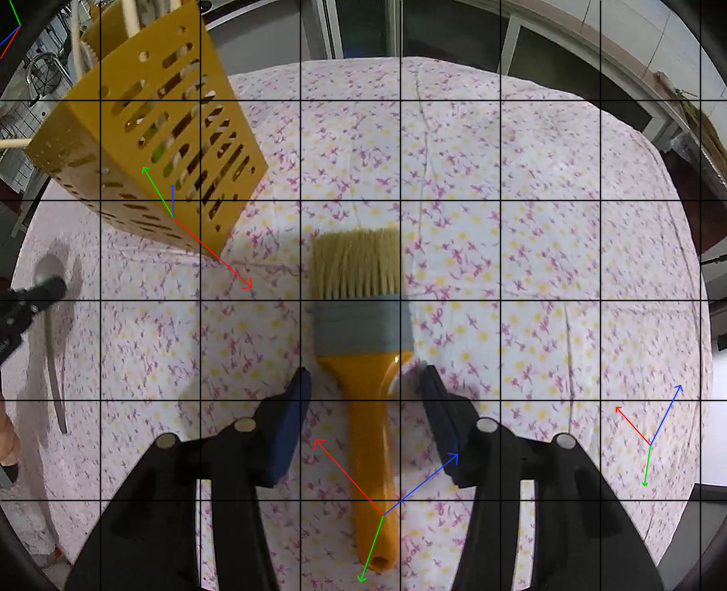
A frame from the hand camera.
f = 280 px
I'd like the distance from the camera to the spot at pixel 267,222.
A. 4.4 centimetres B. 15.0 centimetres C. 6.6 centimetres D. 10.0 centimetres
B.
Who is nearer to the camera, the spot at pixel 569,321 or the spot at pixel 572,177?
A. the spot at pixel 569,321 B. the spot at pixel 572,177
A.
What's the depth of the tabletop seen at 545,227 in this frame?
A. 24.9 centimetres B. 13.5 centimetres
B.
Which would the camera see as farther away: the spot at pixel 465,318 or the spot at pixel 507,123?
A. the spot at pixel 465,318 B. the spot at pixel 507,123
B.
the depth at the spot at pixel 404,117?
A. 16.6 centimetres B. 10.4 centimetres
A.
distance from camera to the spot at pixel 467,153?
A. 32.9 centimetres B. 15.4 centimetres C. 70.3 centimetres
B.
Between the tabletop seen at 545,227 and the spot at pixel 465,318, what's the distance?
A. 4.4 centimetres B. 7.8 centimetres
B.
